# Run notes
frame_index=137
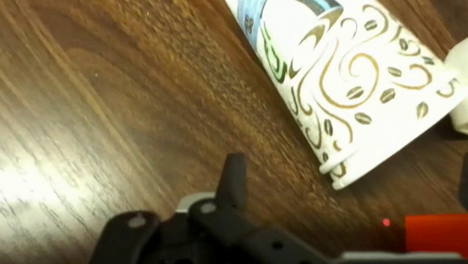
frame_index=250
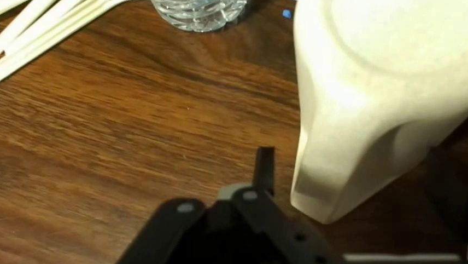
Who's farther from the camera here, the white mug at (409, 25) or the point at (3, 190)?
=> The point at (3, 190)
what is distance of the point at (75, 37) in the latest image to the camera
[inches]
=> About 10.7 inches
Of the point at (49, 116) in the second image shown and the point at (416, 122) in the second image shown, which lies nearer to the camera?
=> The point at (416, 122) in the second image shown
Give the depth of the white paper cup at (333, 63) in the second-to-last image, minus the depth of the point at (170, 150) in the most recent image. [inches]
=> -2.3 inches
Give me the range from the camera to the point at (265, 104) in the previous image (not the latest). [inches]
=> About 9.5 inches
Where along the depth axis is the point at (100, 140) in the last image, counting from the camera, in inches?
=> About 9.6 inches
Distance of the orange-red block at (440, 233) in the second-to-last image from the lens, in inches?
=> About 8.5 inches
